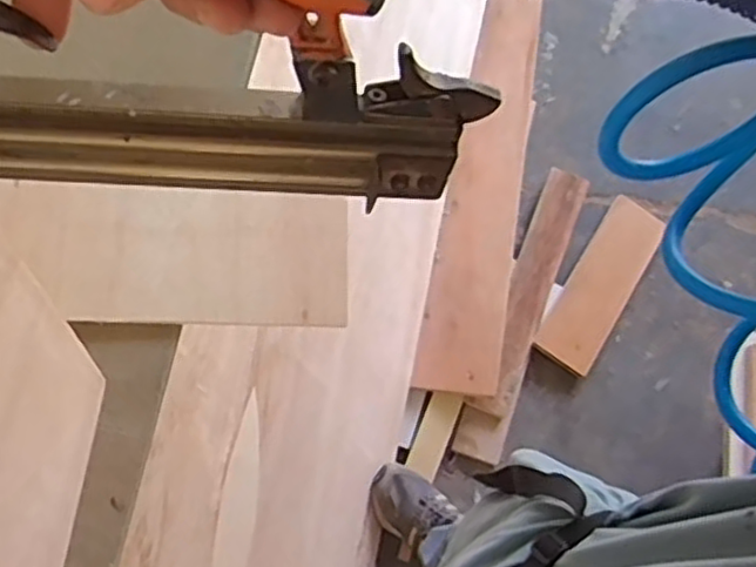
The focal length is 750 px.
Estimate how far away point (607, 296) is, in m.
1.544
